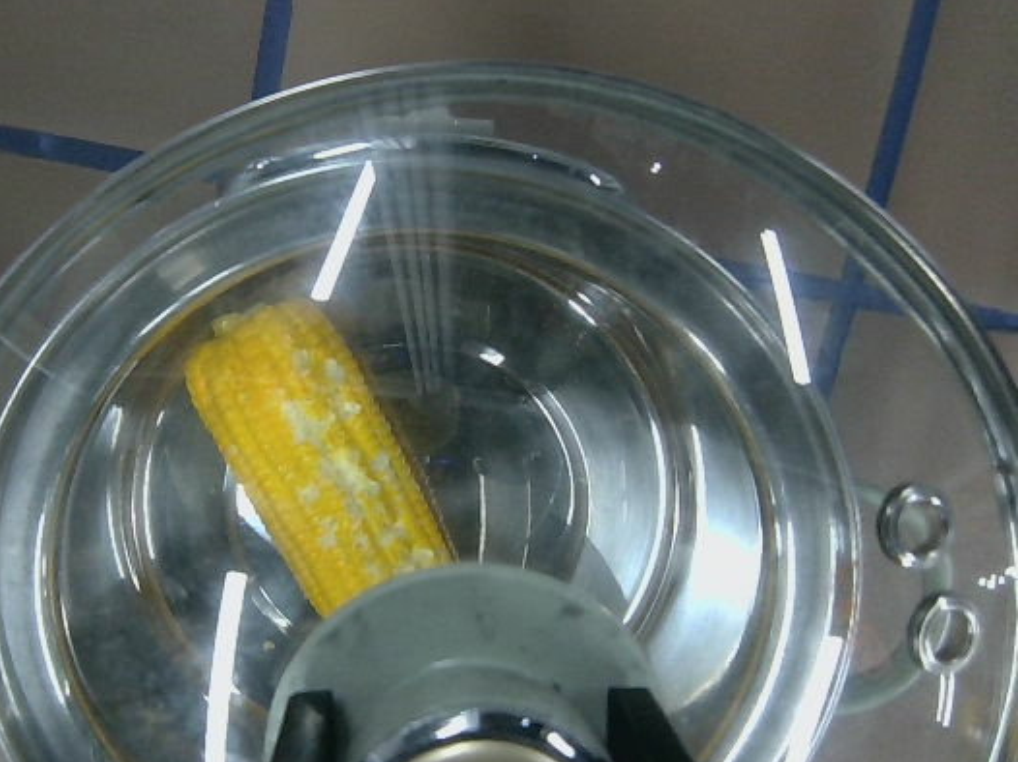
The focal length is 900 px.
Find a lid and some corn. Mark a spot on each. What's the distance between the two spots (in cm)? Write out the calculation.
Lid: at (564, 399), depth ≈ 29.4 cm
Corn: at (289, 409), depth ≈ 26.7 cm
Difference across the image ≈ 8.6 cm
Depth difference = 29.4 − 26.7 = 2.7 cm
Total distance = √(difference across the image² + depth difference²) = √(8.6² + 2.7²) = 9.0 cm
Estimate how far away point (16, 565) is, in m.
0.225
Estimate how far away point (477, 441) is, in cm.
31.1
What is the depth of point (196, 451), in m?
0.277
